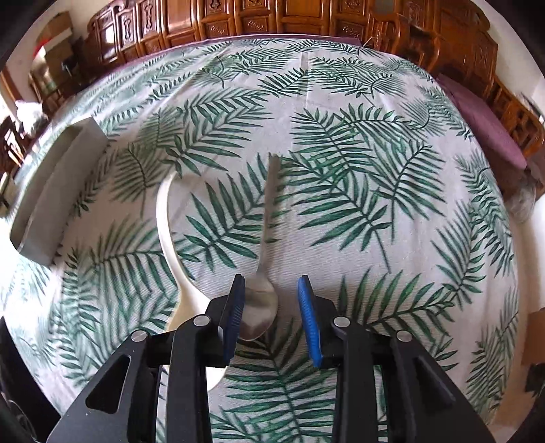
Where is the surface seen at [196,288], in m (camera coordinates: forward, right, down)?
(0.133, -0.051, 0.040)

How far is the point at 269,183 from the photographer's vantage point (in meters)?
0.165

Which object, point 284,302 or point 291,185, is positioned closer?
point 284,302

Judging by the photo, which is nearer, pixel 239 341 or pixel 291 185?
pixel 239 341

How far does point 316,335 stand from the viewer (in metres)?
0.070

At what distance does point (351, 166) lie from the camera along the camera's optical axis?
16.9 cm

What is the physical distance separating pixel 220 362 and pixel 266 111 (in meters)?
0.231

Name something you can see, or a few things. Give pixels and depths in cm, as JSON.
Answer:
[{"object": "metal spoon", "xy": [262, 300], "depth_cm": 12.9}]

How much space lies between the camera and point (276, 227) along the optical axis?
0.150m

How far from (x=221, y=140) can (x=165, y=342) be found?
0.183 meters

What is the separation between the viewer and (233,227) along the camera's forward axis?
15.1 centimetres

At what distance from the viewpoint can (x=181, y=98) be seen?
0.241 metres

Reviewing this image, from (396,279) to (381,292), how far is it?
0.053 ft

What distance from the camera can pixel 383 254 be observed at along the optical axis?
0.447 feet

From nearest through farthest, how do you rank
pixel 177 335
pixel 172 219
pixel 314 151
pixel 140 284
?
pixel 177 335 < pixel 140 284 < pixel 172 219 < pixel 314 151

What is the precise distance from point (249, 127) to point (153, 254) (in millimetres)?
151

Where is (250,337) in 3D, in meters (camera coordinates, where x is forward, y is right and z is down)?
(0.120, -0.013, 0.067)

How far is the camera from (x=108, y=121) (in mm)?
251
